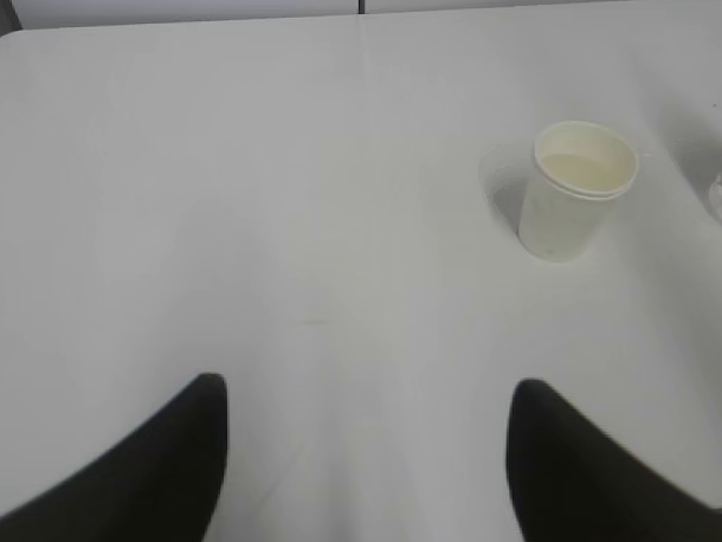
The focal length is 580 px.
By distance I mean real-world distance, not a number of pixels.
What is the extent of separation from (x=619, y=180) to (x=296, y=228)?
236 millimetres

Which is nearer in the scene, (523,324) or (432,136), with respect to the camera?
(523,324)

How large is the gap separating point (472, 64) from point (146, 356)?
0.445 m

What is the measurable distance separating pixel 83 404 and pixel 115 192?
0.629ft

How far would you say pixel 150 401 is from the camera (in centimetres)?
36.5

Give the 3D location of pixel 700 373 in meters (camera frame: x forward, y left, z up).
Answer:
(0.385, -0.221, -0.067)

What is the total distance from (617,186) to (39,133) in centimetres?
48.8

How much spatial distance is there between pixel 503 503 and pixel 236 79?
465 millimetres

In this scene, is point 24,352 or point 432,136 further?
point 432,136

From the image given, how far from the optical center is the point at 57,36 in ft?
2.092

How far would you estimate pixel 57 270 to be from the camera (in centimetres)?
42.9

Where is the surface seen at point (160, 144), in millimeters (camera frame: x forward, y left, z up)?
(522, 180, 113)

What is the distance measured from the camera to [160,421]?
0.316 ft

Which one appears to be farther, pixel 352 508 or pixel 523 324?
pixel 523 324

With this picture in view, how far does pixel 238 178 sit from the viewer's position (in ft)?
1.631

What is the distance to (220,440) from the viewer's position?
0.376 ft

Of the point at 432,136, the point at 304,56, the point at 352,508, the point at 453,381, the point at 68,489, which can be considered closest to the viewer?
the point at 68,489

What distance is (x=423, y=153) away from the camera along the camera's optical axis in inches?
20.55

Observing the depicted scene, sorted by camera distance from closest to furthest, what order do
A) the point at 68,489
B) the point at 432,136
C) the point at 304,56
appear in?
the point at 68,489, the point at 432,136, the point at 304,56

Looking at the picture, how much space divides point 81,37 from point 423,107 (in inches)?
15.27

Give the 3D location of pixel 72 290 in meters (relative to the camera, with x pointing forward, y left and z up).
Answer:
(0.418, 0.205, -0.014)

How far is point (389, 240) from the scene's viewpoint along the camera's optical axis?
1.490ft

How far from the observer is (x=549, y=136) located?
404 mm
